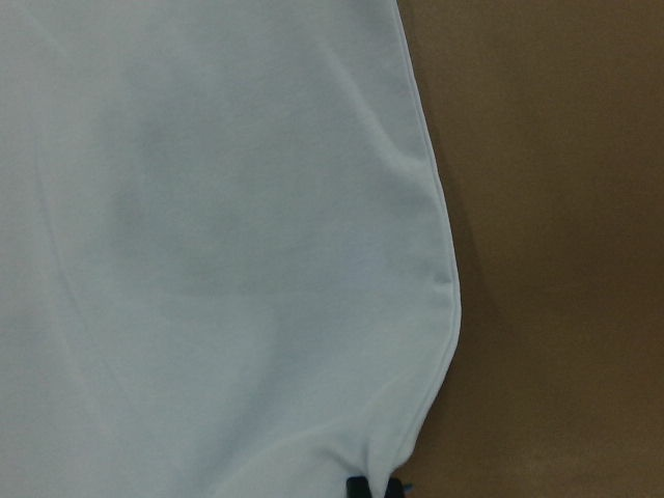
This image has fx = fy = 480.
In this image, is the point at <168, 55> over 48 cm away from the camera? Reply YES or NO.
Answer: NO
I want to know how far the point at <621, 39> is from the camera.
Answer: approx. 21.3 cm
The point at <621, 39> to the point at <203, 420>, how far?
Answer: approx. 25.7 cm
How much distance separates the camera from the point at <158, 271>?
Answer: approx. 23.2 cm
